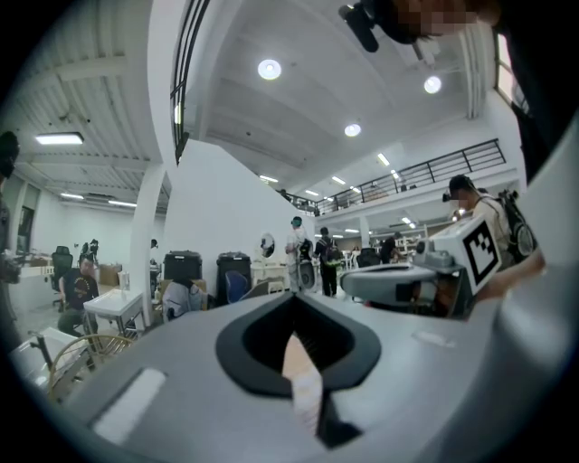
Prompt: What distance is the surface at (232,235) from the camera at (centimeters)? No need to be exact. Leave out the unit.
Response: 294

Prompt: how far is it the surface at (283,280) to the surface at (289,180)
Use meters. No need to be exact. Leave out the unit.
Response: 6.90

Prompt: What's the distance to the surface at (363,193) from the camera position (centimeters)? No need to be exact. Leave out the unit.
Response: 520

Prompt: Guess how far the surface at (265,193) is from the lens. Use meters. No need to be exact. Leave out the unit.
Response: 3.66

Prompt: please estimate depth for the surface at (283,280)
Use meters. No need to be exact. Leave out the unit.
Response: 3.33

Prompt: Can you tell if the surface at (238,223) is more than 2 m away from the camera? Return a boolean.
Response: True

